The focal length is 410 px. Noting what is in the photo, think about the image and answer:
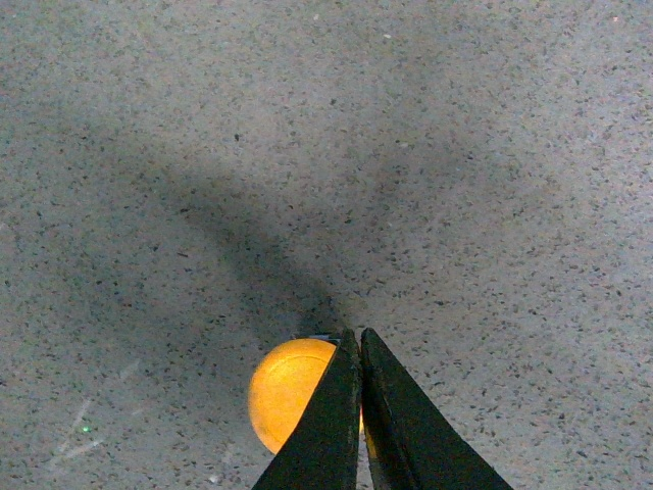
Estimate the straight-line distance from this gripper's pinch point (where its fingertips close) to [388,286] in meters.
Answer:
0.096

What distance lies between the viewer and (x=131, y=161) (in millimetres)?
216

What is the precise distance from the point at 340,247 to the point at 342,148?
2.06 inches

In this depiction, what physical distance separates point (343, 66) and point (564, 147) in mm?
121

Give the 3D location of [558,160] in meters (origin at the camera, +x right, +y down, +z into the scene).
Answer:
(0.115, -0.044, 0.200)

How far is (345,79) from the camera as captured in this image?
0.218 metres

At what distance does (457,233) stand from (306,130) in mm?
94

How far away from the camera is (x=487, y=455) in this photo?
0.176 metres

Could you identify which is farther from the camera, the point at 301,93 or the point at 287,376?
the point at 301,93

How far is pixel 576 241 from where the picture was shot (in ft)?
0.629

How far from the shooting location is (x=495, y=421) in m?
0.179

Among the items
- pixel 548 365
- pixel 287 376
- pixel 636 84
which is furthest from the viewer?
pixel 636 84

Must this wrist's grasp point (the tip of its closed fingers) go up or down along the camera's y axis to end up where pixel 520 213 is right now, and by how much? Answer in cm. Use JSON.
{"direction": "up", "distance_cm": 4.0}

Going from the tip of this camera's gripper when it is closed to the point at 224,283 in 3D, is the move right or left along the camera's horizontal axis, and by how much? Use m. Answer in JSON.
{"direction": "left", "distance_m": 0.058}

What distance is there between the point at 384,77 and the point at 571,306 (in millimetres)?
148

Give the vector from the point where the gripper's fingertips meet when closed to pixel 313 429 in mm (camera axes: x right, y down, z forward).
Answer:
(-10, 7, -34)

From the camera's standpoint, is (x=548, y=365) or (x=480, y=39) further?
(x=480, y=39)

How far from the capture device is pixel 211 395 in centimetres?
19.1

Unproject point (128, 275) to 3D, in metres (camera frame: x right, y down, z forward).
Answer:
(-0.100, 0.013, 0.204)

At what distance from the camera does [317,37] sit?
0.224 m

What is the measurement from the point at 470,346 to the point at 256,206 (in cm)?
12.4

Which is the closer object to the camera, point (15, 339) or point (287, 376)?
point (287, 376)

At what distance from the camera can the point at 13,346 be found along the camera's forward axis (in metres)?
0.200

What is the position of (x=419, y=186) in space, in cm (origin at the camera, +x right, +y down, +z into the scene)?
(4.6, -3.2, 20.3)

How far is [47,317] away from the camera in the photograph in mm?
202

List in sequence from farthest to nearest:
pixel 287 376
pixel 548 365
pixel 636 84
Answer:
pixel 636 84
pixel 548 365
pixel 287 376

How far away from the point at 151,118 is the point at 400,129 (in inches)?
5.31
